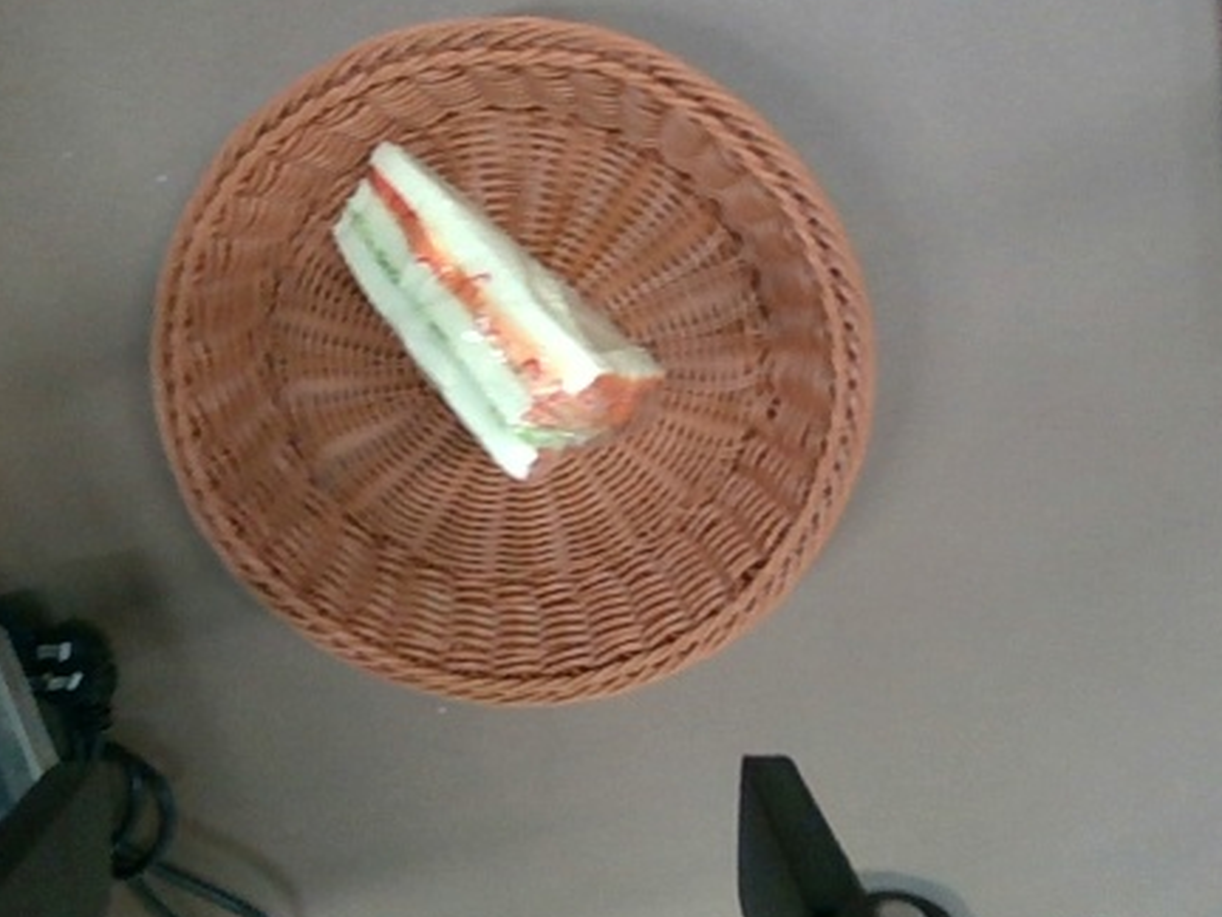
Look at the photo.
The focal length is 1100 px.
1. From one position equally far from both, which of the sandwich at pixel [493, 326] or the round reddish-brown basket at pixel [267, 496] would still fit entirely in the frame at a tighter zoom? Answer in JSON.
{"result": "the sandwich"}
2. Claim one: the round reddish-brown basket at pixel [267, 496] is bigger than the sandwich at pixel [493, 326]. Claim two: the sandwich at pixel [493, 326] is bigger than the round reddish-brown basket at pixel [267, 496]. Which claim is false, claim one or claim two? Answer in JSON.
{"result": "claim two"}
3. To centre the round reddish-brown basket at pixel [267, 496] in the next shot, should the wrist yaw left or right? Answer in JSON.
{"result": "left"}
